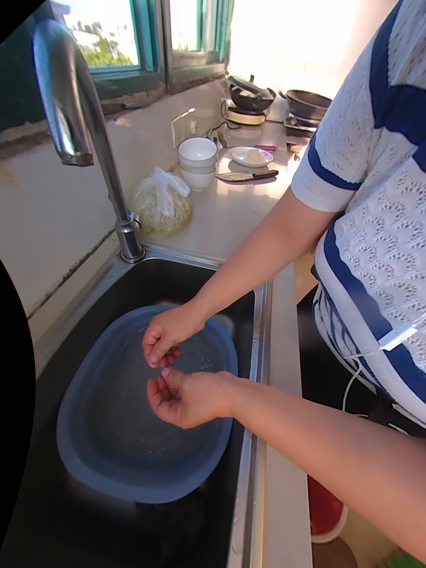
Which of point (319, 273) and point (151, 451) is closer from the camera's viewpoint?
point (319, 273)

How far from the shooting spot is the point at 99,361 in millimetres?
399

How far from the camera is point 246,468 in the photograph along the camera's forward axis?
23.9 centimetres

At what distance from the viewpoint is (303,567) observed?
19.6cm

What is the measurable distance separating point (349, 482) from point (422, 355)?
127 mm

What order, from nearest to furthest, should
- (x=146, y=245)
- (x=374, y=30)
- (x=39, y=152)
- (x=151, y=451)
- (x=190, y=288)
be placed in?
(x=39, y=152) → (x=151, y=451) → (x=146, y=245) → (x=190, y=288) → (x=374, y=30)

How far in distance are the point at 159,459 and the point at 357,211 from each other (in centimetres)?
47.9

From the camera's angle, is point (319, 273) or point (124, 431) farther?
point (124, 431)

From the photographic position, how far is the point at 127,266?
43.2 centimetres

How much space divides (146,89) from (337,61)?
1.456 meters

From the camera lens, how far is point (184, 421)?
231 mm

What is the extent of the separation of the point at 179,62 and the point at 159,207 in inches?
27.02

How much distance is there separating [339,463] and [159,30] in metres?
0.957

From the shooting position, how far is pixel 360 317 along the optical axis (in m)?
0.200

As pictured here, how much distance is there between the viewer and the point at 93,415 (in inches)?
13.82

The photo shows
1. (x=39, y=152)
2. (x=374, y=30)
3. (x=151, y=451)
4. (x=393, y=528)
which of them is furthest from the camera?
(x=374, y=30)

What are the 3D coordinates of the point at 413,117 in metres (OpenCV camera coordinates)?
(0.151, -0.125, 0.140)

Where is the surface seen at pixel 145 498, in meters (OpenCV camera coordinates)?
(-0.097, 0.310, 0.268)

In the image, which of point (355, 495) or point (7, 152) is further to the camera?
point (7, 152)

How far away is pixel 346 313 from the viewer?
21.9cm

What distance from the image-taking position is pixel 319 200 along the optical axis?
0.233m

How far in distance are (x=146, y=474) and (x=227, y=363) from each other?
222 mm

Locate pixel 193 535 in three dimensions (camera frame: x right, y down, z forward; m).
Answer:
(-0.029, 0.380, 0.281)
